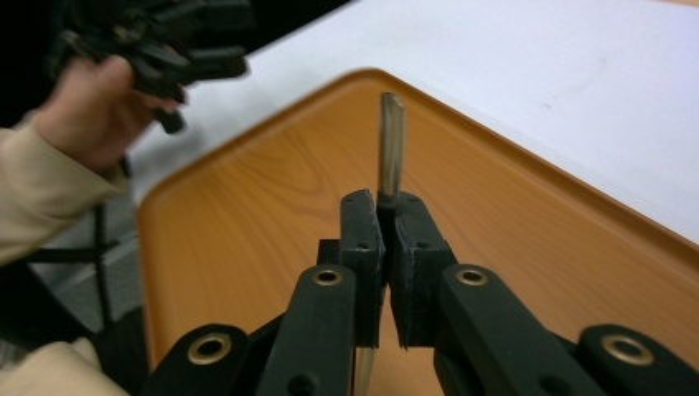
Nearer to camera: the spot at pixel (683, 193), or the spot at pixel (546, 38)? -> It looks like the spot at pixel (683, 193) is nearer.
Distance from camera to the spot at pixel (271, 136): does it exceed 75 cm? -> no
Who's farther from the camera here, the spot at pixel (154, 329) or the spot at pixel (126, 98)? -> I think the spot at pixel (126, 98).
If I'm looking through this camera, how far away is the spot at pixel (78, 202)? Report lengths in cm. -> Close to 33 cm.
please estimate depth for the spot at pixel (516, 245)
Report lengths in cm. -> I'd estimate 20 cm.
